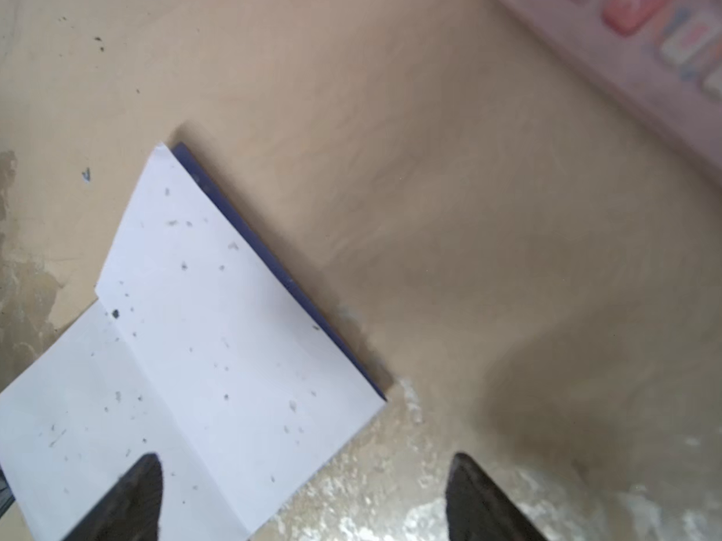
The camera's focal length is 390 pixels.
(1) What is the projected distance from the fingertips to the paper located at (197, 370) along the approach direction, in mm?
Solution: 63 mm
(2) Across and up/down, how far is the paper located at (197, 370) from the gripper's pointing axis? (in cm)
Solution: 4.6 cm to the left / 2.3 cm down
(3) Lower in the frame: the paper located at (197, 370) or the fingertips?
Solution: the fingertips
